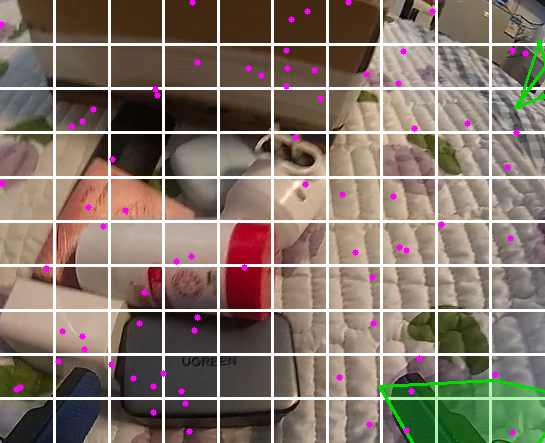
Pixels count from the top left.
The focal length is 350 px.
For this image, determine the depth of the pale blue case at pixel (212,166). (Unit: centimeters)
19.2 centimetres
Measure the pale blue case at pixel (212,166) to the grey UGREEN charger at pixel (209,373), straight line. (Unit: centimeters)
11.7 centimetres
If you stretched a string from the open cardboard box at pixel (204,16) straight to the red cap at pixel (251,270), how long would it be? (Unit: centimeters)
12.9 centimetres
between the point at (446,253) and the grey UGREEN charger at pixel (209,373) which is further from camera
the point at (446,253)
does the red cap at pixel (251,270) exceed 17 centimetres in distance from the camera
nope
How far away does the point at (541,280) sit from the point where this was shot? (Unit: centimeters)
13.7 centimetres
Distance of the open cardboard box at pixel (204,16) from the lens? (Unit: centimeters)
15.1 centimetres
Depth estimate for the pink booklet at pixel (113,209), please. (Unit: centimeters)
15.8 centimetres
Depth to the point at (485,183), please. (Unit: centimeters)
19.7 centimetres
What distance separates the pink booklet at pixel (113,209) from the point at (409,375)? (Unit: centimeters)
14.6 centimetres
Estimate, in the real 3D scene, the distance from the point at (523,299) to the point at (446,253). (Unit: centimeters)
5.0 centimetres
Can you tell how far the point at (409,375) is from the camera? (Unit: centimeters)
9.3 centimetres
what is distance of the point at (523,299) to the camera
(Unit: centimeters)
13.8 centimetres
